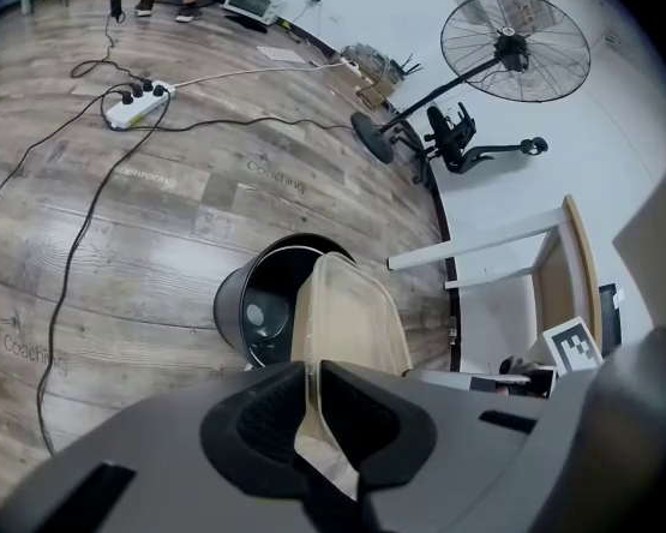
ok so point (x=211, y=153) and point (x=444, y=377), which one is further away from the camera in this shot Answer: point (x=211, y=153)
Depth to point (x=429, y=325), please. (in cm) Leave out the unit. Answer: 112.4
In this picture, how far from the camera is point (x=310, y=163) in cm? Leave out the unit. Answer: 68.1
